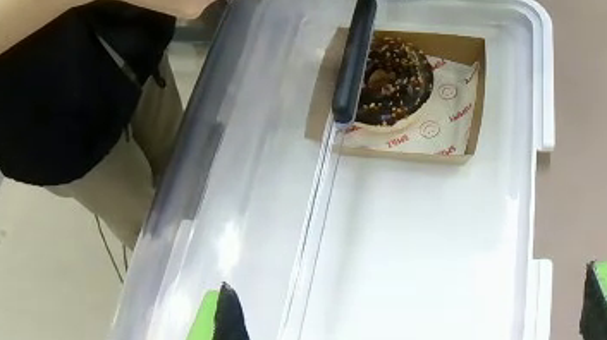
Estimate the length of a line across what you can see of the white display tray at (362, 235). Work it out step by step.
Real span ≈ 30.7 cm
Edge pixels: (148, 223), (532, 246)
Span in the image = √((532 − 148)² + (246 − 223)²) = 385 px
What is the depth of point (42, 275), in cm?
147.1
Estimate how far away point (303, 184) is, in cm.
53.0
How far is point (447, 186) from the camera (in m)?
0.515
